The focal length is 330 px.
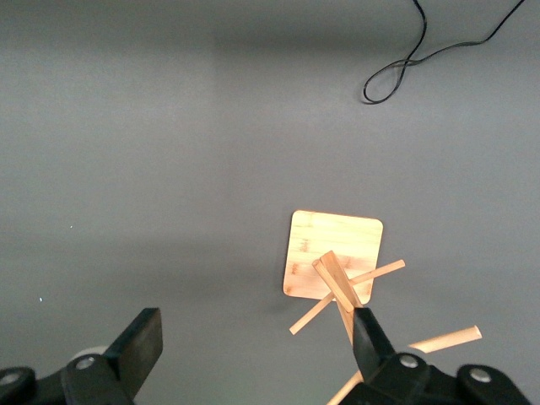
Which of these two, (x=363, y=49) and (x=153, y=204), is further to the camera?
(x=153, y=204)

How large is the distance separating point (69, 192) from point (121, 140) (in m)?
0.138

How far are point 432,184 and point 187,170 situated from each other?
1.406 ft

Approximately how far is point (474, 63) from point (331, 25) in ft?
0.805

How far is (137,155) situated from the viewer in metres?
0.569

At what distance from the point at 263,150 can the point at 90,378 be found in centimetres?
49.0

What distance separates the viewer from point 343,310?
0.377m

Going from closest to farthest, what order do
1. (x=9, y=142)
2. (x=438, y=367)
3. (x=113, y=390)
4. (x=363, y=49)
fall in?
(x=113, y=390)
(x=363, y=49)
(x=9, y=142)
(x=438, y=367)

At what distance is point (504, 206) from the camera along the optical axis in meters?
0.571

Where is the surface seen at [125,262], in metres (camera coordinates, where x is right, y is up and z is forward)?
(-0.272, -0.109, 0.602)

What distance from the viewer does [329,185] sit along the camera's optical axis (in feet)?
1.874

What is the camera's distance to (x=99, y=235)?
594 mm

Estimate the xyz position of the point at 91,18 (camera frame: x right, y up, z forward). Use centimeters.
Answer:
(-29.9, 30.5, 53.4)

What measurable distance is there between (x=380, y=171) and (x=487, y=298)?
0.315 m

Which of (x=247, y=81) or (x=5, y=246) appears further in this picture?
(x=5, y=246)

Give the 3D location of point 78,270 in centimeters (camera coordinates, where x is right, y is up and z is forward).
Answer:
(-36.4, -12.5, 60.6)

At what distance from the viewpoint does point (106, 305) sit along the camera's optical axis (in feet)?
2.022

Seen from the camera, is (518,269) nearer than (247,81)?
No

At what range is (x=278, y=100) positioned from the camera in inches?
21.64

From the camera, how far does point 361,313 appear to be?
5.57 inches

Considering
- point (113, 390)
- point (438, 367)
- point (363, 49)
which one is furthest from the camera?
point (438, 367)

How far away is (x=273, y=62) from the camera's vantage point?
540 mm

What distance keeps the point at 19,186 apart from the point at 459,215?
78.9cm
